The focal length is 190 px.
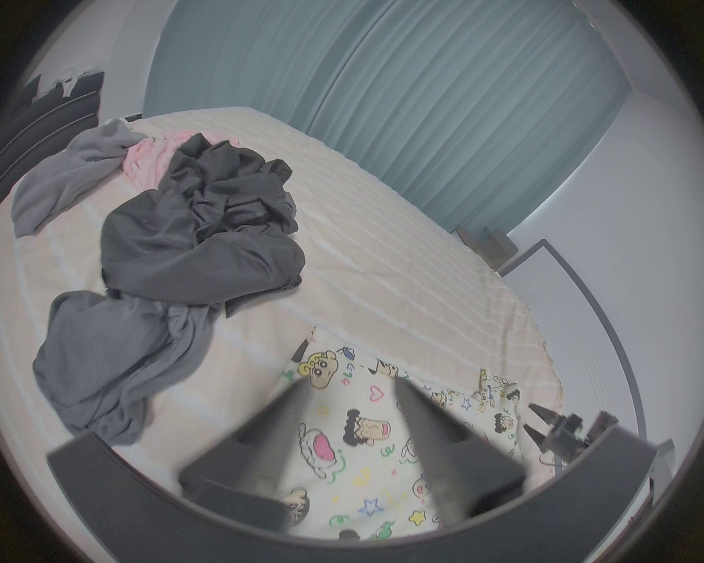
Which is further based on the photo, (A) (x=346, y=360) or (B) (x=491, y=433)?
(B) (x=491, y=433)

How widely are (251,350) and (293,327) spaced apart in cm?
5.9

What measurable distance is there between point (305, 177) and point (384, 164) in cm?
86.3

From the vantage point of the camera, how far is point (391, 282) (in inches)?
15.87

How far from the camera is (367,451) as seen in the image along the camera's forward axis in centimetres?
17.1

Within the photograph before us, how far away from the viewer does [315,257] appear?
0.325m

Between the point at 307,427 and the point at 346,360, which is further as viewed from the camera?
the point at 346,360

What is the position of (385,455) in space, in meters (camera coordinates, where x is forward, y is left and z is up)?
(0.175, -0.041, -0.208)

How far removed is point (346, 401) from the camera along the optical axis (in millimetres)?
199

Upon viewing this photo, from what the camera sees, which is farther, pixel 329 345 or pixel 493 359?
pixel 493 359

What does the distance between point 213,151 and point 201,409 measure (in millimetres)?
287

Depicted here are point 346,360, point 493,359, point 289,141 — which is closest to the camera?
point 346,360

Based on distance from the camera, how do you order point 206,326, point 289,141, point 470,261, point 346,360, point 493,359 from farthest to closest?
point 470,261 > point 289,141 > point 493,359 > point 346,360 > point 206,326

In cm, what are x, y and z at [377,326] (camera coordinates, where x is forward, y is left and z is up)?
(30.4, -4.3, -7.3)

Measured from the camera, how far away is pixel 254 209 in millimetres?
229

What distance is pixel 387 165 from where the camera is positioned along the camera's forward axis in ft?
3.710

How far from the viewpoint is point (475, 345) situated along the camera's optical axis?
0.442 metres

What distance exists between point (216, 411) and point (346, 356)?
0.160m

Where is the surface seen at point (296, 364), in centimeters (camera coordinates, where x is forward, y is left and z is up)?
(19.7, 6.1, -9.2)

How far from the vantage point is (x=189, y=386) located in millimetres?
129

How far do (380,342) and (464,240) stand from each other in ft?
4.511

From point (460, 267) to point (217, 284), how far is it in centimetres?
85.6

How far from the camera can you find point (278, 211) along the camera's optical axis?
0.258m
